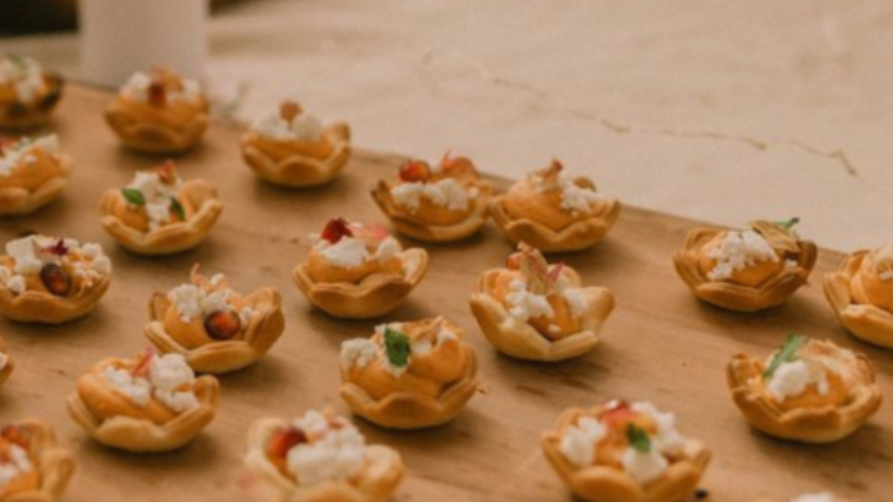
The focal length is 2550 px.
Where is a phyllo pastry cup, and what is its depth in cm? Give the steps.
Pixel: (625, 457)
Opposite edges: (542, 439), (703, 473)
Apparent span = √((703 - 542)² + (473 - 439)²) = 165 px
True span ≈ 5.1 cm
Depth = focal length × true span / apparent span = 2550 × 5.1 / 165 = 78.8 cm
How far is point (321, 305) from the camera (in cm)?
90.3
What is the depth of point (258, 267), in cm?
95.0
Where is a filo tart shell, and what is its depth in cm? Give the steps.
Pixel: (622, 481)
Opposite edges: (546, 459), (698, 488)
Apparent span = √((698 - 546)² + (488 - 459)²) = 155 px
True span ≈ 4.7 cm
Depth = focal length × true span / apparent span = 2550 × 4.7 / 155 = 77.3 cm
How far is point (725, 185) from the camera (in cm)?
103.7
